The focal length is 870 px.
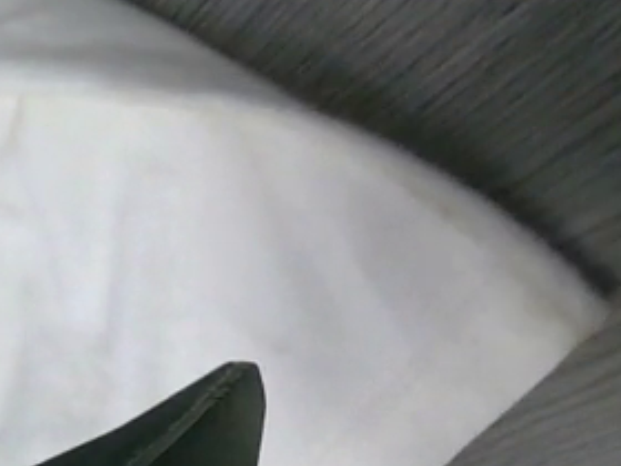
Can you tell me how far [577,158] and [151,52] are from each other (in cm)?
9.2

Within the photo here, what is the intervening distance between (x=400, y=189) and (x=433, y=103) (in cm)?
1.9

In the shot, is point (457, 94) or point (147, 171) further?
point (147, 171)

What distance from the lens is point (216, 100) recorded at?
181 mm

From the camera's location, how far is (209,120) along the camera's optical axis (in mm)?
189

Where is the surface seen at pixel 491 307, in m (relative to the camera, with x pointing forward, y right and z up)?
(0.166, 0.035, -0.014)

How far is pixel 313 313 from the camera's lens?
19.4 cm

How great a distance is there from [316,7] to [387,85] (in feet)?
0.065

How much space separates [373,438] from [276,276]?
4.3 cm

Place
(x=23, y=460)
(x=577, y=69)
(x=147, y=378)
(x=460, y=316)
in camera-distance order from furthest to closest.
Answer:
(x=23, y=460), (x=147, y=378), (x=460, y=316), (x=577, y=69)

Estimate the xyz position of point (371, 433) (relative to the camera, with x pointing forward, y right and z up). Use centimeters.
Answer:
(19.5, 1.4, -4.5)

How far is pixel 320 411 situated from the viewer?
20.1 cm

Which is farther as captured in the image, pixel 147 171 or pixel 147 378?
pixel 147 378

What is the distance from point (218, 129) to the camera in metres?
0.189

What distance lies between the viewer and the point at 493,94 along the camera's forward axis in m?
0.152

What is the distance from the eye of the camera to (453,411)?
180 millimetres

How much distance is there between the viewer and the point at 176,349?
0.220 m

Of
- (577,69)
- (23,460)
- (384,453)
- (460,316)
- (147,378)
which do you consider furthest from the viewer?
(23,460)

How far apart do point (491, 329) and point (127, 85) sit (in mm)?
90

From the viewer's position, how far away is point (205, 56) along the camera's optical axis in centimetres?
18.5

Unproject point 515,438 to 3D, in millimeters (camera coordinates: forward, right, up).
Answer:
(178, 43, -44)

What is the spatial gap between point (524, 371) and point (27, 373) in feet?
0.493

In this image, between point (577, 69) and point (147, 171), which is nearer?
point (577, 69)
